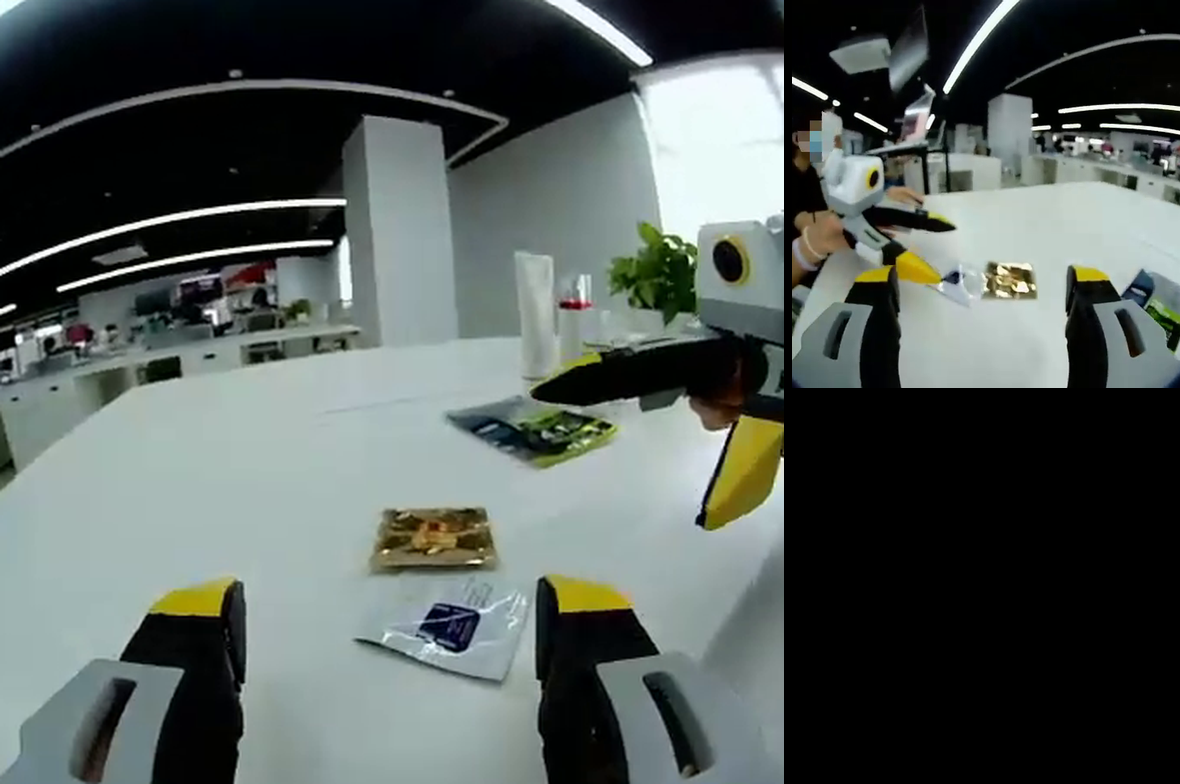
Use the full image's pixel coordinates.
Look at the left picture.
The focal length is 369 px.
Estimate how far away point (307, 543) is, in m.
0.197
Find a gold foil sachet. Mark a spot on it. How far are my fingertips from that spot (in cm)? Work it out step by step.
Where the fingertips would meet: pixel (374, 556), depth ≈ 12.4 cm
Gold foil sachet: pixel (434, 537), depth ≈ 19.1 cm
Ahead = object depth - fingertip depth = 19.1 - 12.4 = 6.7 cm
Right of the fingertips ≈ 3.1 cm
Down from the fingertips ≈ 1.6 cm
Total distance = √(ahead² + right² + down²) = √(6.7² + 3.1² + 1.6²) = 7.6 cm
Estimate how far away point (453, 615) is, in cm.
13.9
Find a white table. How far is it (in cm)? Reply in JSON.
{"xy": [209, 480], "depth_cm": 28.1}
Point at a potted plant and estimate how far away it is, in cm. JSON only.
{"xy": [657, 269], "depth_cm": 67.5}
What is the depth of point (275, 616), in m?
0.142
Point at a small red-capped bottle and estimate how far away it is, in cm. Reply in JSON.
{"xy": [573, 325], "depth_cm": 41.2}
